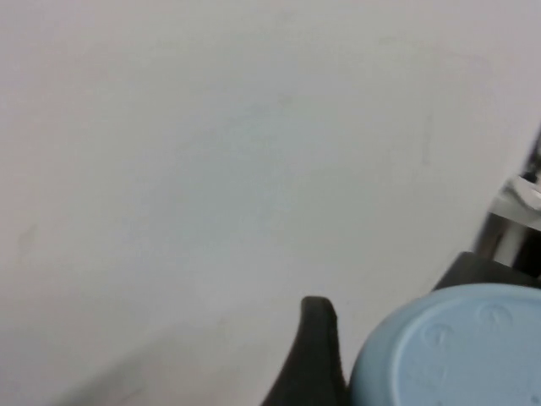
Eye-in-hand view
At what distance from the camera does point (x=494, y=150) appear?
22.3 inches
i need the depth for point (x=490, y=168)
23.6 inches
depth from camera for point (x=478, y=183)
22.2 inches
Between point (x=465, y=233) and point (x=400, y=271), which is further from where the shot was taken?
point (x=465, y=233)
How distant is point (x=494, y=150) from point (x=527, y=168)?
16.9 inches
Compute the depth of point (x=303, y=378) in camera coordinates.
3.1 inches
